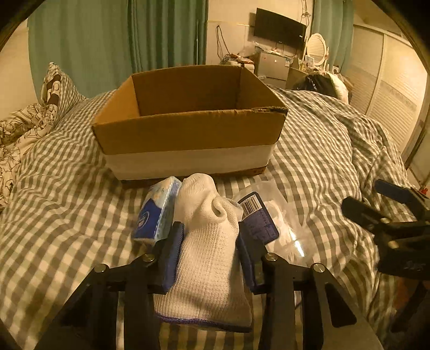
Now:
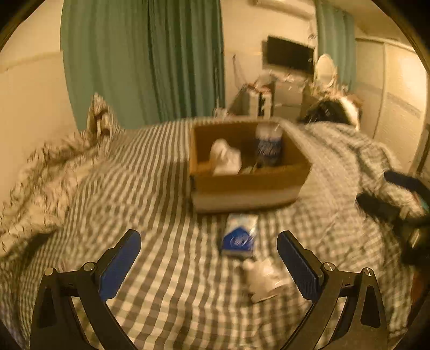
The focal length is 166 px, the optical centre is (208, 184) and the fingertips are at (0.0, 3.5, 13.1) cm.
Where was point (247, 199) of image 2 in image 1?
[183, 162]
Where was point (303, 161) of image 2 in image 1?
[273, 104]
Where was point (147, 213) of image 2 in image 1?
[65, 184]
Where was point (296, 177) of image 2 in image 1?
[261, 130]
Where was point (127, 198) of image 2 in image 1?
[54, 168]
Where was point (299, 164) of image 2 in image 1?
[265, 107]
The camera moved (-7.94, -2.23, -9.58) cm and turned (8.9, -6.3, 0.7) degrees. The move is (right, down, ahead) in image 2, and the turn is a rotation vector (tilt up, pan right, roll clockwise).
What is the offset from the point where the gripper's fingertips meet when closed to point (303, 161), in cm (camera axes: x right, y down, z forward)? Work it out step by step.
In image 1: (273, 104)
Lens distortion: too large to triangulate
Depth by eye: about 27.5 cm
Right of the camera: about 18.0 cm
Down from the camera: about -4.3 cm
Offset = (right, down, depth) - fingertips = (18.0, -4.3, 27.5) - (0.0, 3.5, 13.1) = (18.0, -7.8, 14.4) cm
Would closing now pinch that exact spot? no
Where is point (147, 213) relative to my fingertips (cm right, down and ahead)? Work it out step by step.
In image 1: (65, 184)
Lens distortion: too large to triangulate
Depth by eye: about 30.1 cm
Right of the camera: about -11.8 cm
Down from the camera: about 5.5 cm
Offset = (right, down, depth) - fingertips = (-11.8, 5.5, 30.1) - (0.0, 3.5, 13.1) = (-11.8, 2.0, 17.0) cm
Would closing now pinch that exact spot? no
